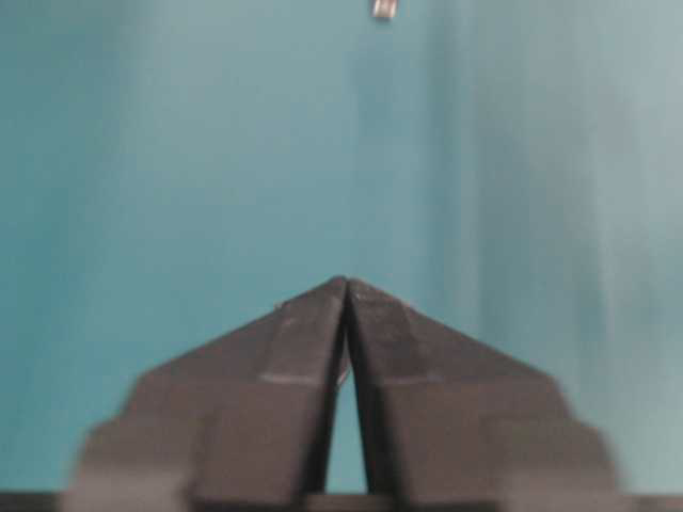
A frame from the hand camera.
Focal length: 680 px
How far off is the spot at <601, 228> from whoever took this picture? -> about 38.5 centimeters
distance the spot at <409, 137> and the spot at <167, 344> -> about 18.6 centimeters
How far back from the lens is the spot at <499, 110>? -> about 41.7 centimeters
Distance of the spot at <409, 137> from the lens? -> about 41.1 centimeters
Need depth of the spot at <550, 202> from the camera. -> about 39.2 centimeters
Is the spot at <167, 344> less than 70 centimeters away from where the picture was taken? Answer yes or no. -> yes
